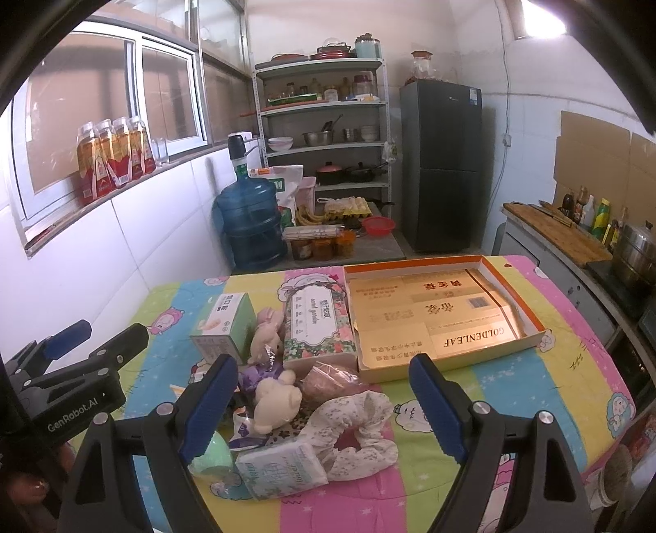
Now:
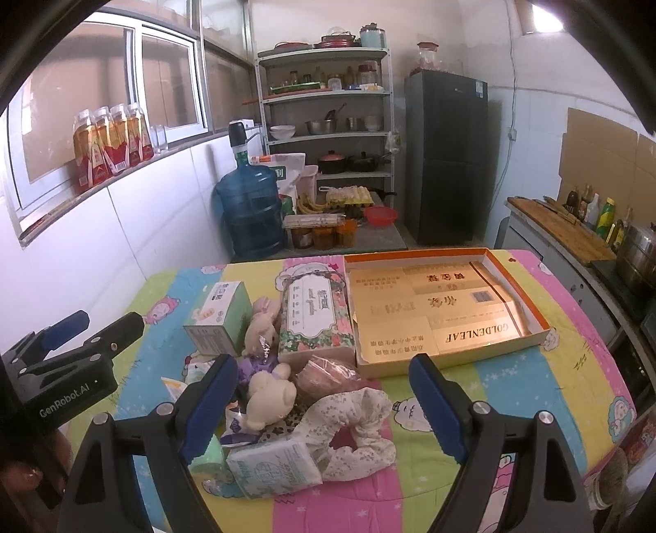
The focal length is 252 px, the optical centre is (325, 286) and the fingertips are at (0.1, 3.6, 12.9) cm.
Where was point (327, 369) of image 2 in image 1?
[331, 374]
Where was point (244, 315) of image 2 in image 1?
[249, 325]
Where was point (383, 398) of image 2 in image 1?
[384, 400]
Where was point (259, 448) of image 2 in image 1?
[266, 450]
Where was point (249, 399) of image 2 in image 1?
[256, 404]
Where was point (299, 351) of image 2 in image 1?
[303, 358]
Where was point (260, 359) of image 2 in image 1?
[266, 367]
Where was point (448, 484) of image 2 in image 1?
[448, 482]
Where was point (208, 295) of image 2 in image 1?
[214, 306]
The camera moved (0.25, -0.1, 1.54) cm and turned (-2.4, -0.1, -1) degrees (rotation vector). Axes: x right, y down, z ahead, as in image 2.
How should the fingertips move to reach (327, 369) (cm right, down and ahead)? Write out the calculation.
Same point in image 1: (331, 374)
Lens distortion: small
Corrected for the turn = (331, 374) rotated by (2.4, 0.1, 1) degrees = (330, 362)
Shift in y = 362 − 369 = -7 px, too small to triangulate
Estimated depth ≈ 23.9 cm
Right of the camera ≈ 0.3 cm
Down from the camera ≈ 8.1 cm
From the fingertips = (right, down, depth) − fingertips = (0.3, 8.1, 23.9) − (0.1, 3.6, 12.9) = (0.2, 4.5, 11.0) cm
Between the fingers? no
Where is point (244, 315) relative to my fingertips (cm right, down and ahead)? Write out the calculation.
Same point in image 1: (249, 325)
Lens distortion: small
Corrected for the turn = (249, 325) rotated by (2.4, 0.1, 1) degrees = (249, 313)
Shift in x = 249 − 244 = 5 px, too small to triangulate
Estimated depth ≈ 34.9 cm
Right of the camera ≈ -11.6 cm
Down from the camera ≈ 4.1 cm
From the fingertips = (right, down, depth) − fingertips = (-11.6, 4.1, 34.9) − (0.1, 3.6, 12.9) = (-11.7, 0.5, 22.0) cm
Between the fingers? no
